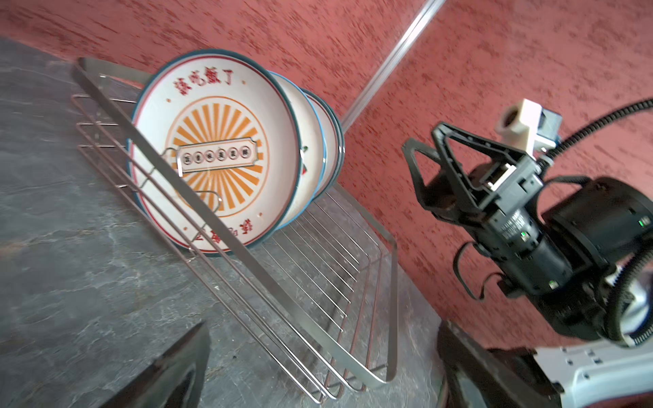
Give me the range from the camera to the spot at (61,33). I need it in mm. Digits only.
366
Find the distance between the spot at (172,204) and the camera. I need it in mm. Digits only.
236
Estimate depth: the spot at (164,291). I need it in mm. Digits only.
233
